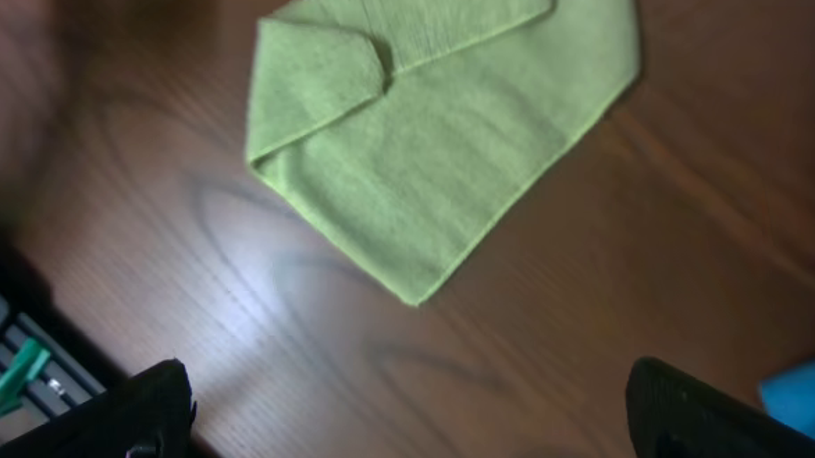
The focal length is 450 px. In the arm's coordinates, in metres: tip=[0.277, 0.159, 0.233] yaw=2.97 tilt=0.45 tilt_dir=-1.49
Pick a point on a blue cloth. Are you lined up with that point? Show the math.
Blue cloth: pixel (805, 396)
Going straight down, the gripper lands at: (442, 278)
Error right in the picture ≈ 0.235 m
Error up in the picture ≈ -0.071 m
Picture right, in the arm's axes = (cos(yaw), sin(yaw)) = (cos(2.97), sin(2.97)) = (-0.985, 0.171)
Picture up, in the arm's axes = (-sin(yaw), cos(yaw)) = (-0.171, -0.985)
Move = error right × picture right + error up × picture up = 0.235 × (-0.985, 0.171) + (-0.071) × (-0.171, -0.985) = (-0.219, 0.110) m
Goal = tip + move = (0.277, 0.159) + (-0.219, 0.110) = (0.058, 0.269) m
Distance to move = √((-0.219)² + 0.110²) = 0.245 m
Lined up (within 0.02 m)? 0.245 ≥ 0.02, so no
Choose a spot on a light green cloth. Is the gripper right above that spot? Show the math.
Light green cloth: pixel (438, 81)
Going straight down, the gripper lands at: (442, 278)
Error right in the picture ≈ -0.004 m
Error up in the picture ≈ 0.145 m
Picture right, in the arm's axes = (cos(yaw), sin(yaw)) = (cos(2.97), sin(2.97)) = (-0.985, 0.171)
Picture up, in the arm's axes = (-sin(yaw), cos(yaw)) = (-0.171, -0.985)
Move = error right × picture right + error up × picture up = -0.004 × (-0.985, 0.171) + 0.145 × (-0.171, -0.985) = (-0.021, -0.144) m
Goal = tip + move = (0.277, 0.159) + (-0.021, -0.144) = (0.256, 0.015) m
Distance to move = √((-0.021)² + (-0.144)²) = 0.146 m
Lined up (within 0.02 m)? 0.146 ≥ 0.02, so no
